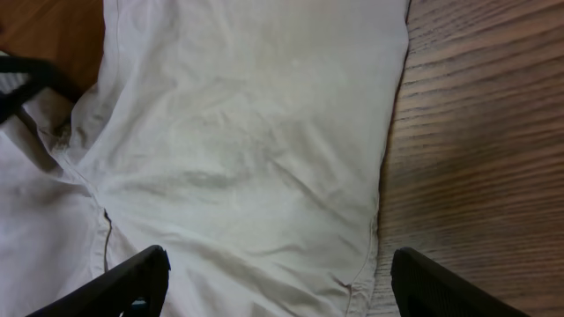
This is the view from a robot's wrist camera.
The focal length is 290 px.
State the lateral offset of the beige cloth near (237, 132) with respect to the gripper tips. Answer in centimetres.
Left 3.7 cm
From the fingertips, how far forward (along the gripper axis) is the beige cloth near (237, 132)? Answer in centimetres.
16.0 cm
